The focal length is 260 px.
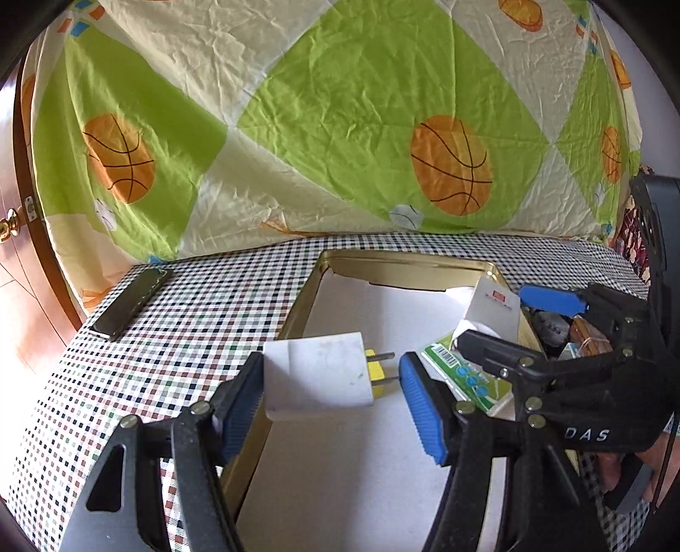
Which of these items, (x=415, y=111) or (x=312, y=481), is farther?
(x=415, y=111)

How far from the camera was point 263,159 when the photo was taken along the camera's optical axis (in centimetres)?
32.1

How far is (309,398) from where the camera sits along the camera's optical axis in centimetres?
10.1

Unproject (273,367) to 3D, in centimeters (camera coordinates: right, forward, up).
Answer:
(-2.6, 10.8, -3.4)

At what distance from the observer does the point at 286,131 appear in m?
0.291

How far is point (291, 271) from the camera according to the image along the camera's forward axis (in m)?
0.343

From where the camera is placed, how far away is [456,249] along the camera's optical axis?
37.8 cm

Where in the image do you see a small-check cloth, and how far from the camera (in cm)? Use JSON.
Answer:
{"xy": [204, 323], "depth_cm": 26.2}

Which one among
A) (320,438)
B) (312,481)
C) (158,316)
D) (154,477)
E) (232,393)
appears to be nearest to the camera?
(154,477)

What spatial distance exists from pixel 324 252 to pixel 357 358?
0.587ft

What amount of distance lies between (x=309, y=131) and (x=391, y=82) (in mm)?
132

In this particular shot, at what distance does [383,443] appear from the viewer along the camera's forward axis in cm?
14.7

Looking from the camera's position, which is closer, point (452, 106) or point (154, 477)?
point (154, 477)

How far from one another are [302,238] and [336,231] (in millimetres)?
57

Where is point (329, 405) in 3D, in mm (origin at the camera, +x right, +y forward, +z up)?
(-1, 100, -48)

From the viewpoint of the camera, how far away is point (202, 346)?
0.767 feet

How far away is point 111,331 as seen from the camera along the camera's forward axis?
0.788 ft

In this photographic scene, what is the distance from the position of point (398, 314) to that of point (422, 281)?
0.183 feet
